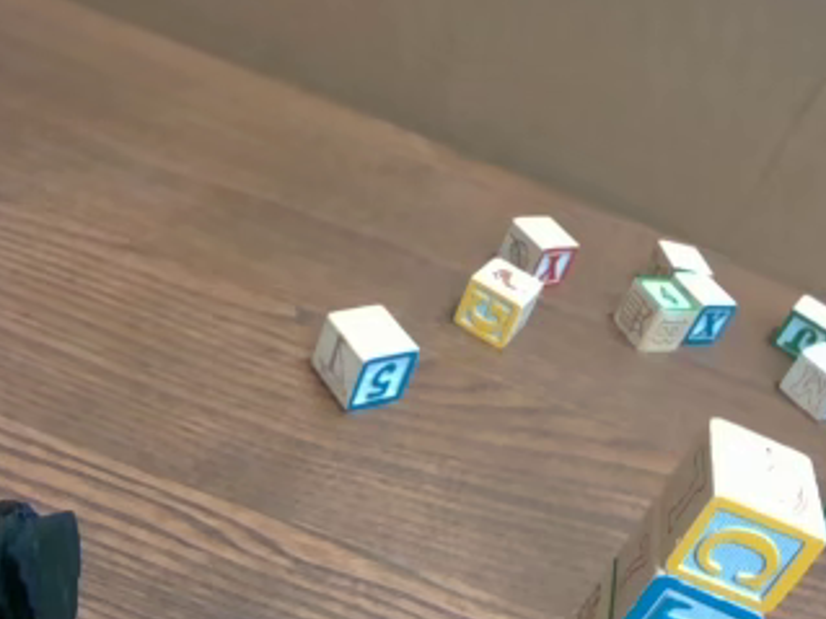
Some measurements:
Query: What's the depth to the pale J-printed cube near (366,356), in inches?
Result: 13.3 inches, roughly.
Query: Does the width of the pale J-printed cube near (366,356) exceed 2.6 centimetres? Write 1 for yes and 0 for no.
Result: 1
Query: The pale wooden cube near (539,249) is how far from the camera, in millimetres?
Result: It's about 476 millimetres away.
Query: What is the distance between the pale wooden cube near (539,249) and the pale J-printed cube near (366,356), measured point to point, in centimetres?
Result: Somewhere around 16.6 centimetres.
